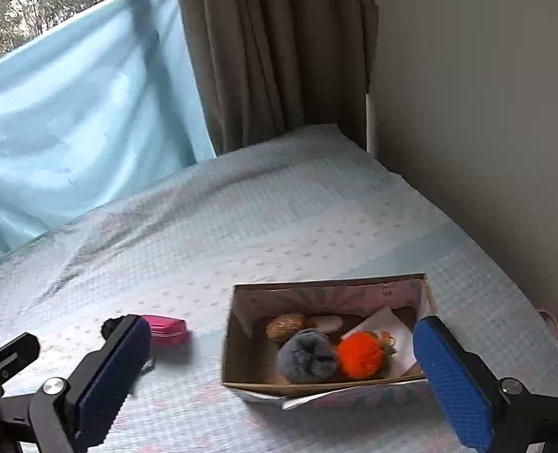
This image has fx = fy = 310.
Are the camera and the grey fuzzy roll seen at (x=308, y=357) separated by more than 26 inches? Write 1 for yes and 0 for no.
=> 0
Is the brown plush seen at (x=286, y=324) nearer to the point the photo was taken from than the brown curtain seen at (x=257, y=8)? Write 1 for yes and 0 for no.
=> 1
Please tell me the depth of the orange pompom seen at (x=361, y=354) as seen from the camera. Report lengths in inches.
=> 15.9 inches
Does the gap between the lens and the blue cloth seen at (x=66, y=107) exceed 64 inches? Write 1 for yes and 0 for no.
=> 0
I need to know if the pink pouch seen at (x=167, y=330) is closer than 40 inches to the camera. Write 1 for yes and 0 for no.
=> 1
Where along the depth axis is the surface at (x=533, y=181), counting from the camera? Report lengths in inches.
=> 18.6 inches
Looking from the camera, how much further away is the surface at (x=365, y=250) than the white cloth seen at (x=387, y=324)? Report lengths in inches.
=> 5.2 inches
